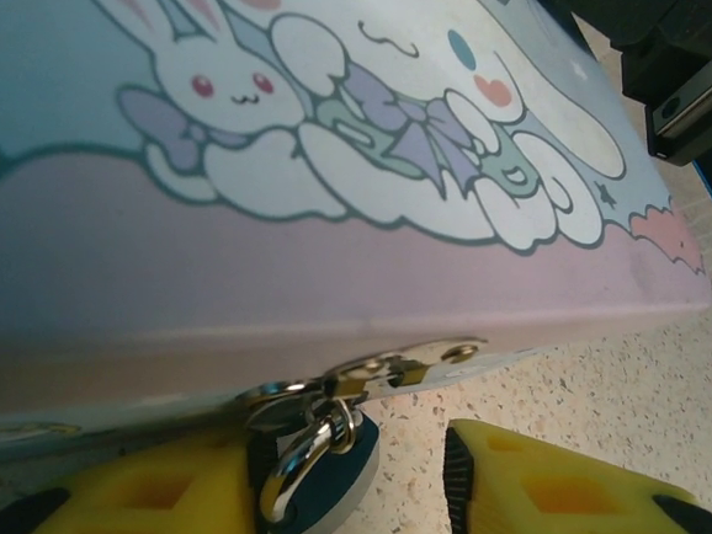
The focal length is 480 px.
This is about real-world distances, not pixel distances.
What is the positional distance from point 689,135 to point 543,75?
0.216ft

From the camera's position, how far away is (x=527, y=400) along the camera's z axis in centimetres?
16.8

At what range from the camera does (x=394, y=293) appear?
0.151ft

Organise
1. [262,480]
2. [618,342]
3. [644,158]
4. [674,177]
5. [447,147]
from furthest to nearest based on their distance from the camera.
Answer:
[674,177], [618,342], [644,158], [262,480], [447,147]

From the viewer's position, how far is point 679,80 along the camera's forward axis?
134 millimetres

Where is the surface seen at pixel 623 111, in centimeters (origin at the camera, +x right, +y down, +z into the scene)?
(6.2, -3.6, 11.1)

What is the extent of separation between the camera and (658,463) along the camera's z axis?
0.658 feet

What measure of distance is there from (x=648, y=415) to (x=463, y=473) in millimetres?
177

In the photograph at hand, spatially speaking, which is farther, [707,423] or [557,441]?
[707,423]

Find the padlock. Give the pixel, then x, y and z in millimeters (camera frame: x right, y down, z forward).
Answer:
(317,480), at (-7, 39, 87)

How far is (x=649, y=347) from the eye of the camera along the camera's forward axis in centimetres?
24.5

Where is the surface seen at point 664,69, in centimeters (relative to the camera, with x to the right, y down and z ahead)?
(8.6, -5.5, 13.4)

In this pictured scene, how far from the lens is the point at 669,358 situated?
25.3 cm

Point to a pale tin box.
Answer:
[327,158]

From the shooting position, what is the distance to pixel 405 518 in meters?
0.119

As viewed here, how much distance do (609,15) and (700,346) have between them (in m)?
0.254

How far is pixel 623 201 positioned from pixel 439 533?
0.304 feet

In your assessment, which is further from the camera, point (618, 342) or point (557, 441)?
point (618, 342)

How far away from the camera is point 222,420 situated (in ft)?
0.269
